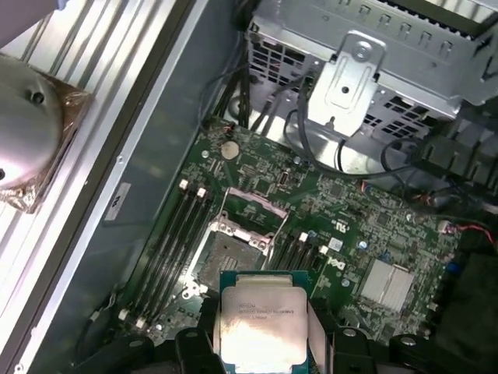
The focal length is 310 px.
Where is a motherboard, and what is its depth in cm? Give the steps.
Location: (247, 206)
Edge pixels: (158, 216), (427, 335)
Size in the image = √((427 - 158)² + (335 - 216)²) = 294 px
Physical size ≈ 30.9 cm
Distance = focal length · physical size / size in the image = 310 · 30.9 / 294 = 32.6 cm
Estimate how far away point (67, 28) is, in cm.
37.7
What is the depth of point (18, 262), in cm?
35.6
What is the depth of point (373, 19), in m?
0.263
